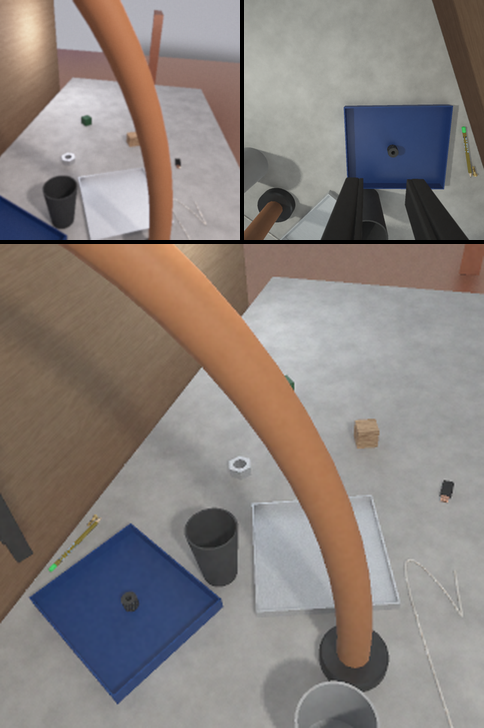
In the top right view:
Find the depth of the bolt near column 474, row 173. (Unit: inches) Digits only. Answer: 14.8
How far is pixel column 389, row 232 away from the tray near column 409, row 136 in inches? Digits only. Answer: 10.8
How far away from the viewer does the pencil near column 467, row 150 sit in inches? Digits only. Answer: 14.3
Pick the nearer of the tray near column 409, row 136 and the cup near column 373, row 215. Answer: cup
Which is the more distant of pixel column 389, row 232 and the gear near column 392, row 148? Answer: pixel column 389, row 232
Say how much deeper pixel column 457, row 68 sits than pixel column 460, row 203. (Unit: inches) Digits only. Answer: 3.5
